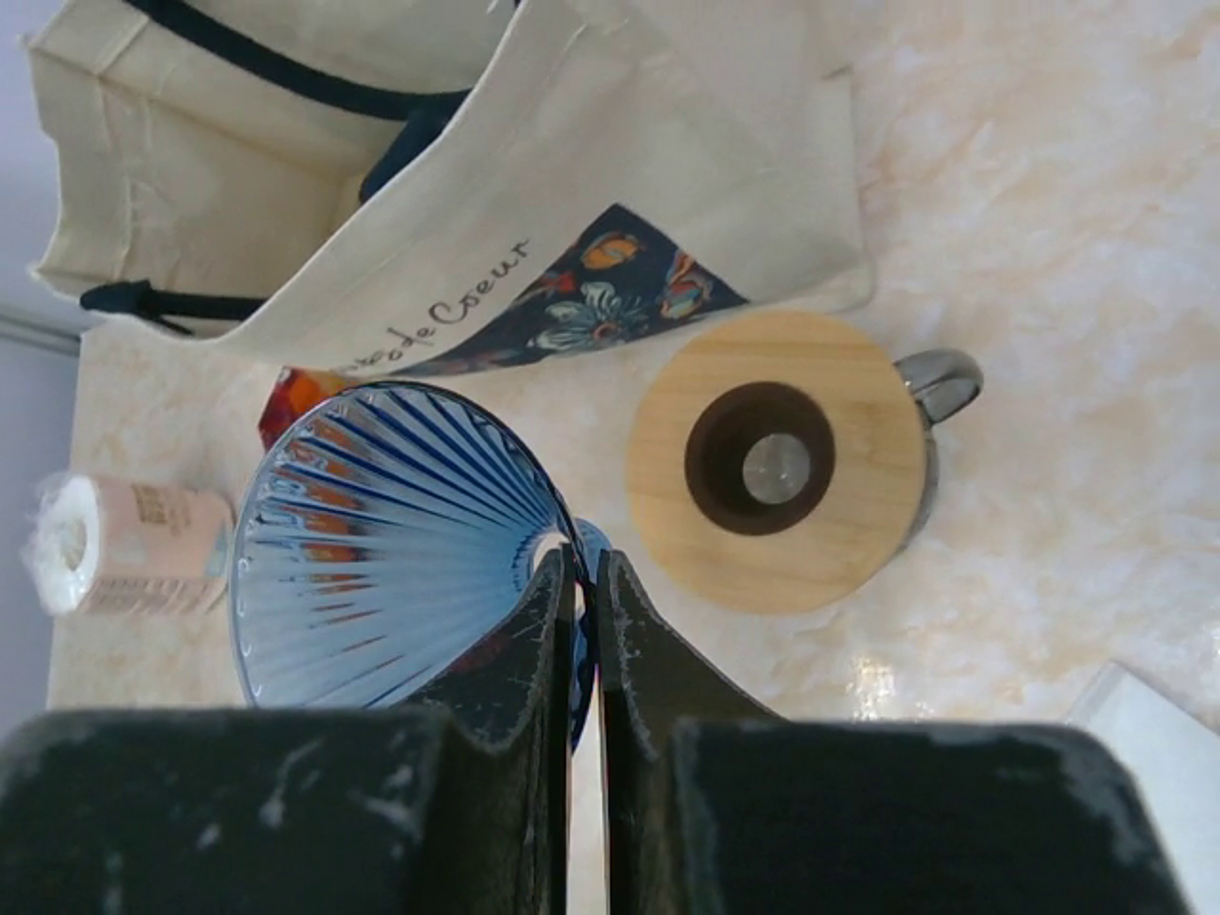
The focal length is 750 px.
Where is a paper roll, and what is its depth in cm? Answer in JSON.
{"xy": [117, 548], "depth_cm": 54.8}
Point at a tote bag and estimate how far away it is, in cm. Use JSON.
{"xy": [637, 176], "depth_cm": 28.0}
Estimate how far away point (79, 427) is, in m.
0.828
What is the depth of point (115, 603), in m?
0.566
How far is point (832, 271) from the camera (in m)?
0.380
